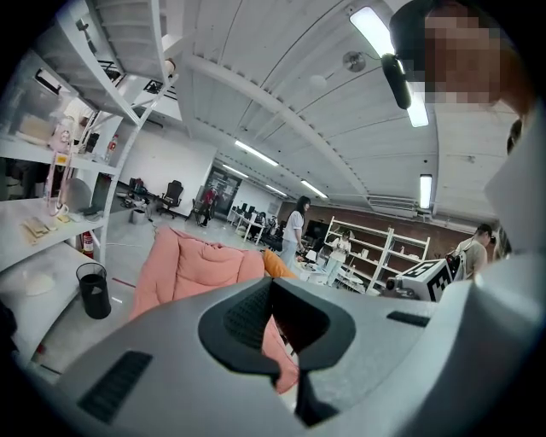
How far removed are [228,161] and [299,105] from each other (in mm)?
3738

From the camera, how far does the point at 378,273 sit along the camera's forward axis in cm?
252.2

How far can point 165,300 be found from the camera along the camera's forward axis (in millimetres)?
409

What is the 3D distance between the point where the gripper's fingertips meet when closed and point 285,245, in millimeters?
1965

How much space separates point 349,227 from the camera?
151.05 inches

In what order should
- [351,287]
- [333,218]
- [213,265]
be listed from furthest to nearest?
[333,218]
[351,287]
[213,265]

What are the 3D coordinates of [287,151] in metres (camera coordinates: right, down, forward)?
(0.403, -1.675, 3.100)

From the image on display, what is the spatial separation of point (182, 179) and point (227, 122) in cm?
231.8

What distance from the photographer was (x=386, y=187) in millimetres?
2603

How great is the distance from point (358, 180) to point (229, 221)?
4.68 meters

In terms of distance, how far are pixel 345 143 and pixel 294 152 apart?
1295 mm

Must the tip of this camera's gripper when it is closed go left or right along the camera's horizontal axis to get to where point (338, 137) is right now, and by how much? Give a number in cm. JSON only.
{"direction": "right", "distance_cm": 117.9}

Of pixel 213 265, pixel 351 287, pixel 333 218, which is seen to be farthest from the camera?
pixel 333 218

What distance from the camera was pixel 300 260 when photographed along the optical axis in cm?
249.4

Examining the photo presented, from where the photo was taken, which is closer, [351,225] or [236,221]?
[351,225]

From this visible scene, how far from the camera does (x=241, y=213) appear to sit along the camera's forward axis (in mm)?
4743

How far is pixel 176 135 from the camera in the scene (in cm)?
310.0

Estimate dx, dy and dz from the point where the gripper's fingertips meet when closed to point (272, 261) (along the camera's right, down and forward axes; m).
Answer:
(-0.006, 0.224, 0.652)

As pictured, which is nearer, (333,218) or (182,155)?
(182,155)

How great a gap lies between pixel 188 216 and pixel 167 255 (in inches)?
159.22

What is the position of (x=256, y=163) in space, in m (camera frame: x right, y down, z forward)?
(-0.582, -1.941, 4.495)

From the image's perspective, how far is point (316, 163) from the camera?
3.10 metres

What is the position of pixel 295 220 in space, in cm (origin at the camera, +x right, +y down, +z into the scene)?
(35.1, 6.4, 191.7)

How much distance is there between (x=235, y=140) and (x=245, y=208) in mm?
2407

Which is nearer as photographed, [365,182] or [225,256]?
[225,256]

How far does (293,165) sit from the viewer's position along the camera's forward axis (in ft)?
12.22

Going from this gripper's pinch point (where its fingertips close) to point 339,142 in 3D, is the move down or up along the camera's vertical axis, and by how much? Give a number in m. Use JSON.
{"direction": "up", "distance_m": 1.446}
